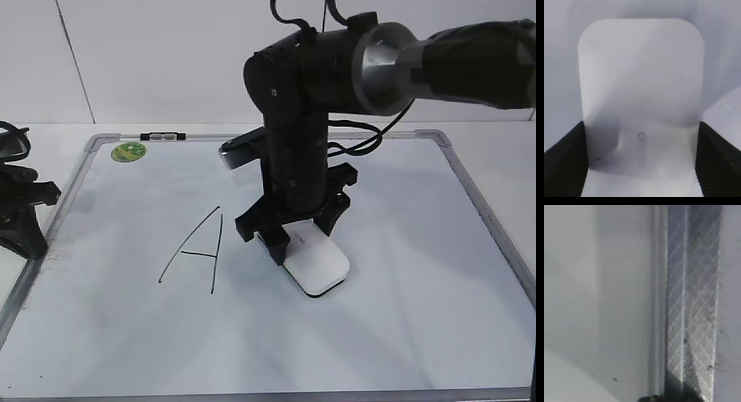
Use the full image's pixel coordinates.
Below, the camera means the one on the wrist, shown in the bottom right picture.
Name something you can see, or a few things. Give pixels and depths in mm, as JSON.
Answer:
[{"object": "frame strip", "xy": [692, 272], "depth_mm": 111}]

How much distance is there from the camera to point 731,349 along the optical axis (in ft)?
0.391

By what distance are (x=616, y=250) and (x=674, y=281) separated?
0.018 meters

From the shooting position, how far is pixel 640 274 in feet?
0.373

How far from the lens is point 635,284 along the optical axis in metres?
0.115

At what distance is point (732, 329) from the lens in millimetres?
117

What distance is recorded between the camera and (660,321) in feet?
0.387

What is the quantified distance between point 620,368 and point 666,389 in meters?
0.016

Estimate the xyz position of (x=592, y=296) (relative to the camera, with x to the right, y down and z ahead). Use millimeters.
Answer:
(-14, -2, 114)

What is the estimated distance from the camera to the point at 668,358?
4.64 inches

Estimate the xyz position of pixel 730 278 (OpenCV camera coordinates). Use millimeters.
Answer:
(25, -7, 113)

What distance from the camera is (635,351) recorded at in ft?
0.398

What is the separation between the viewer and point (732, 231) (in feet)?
0.359

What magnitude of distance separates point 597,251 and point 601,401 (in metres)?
0.047
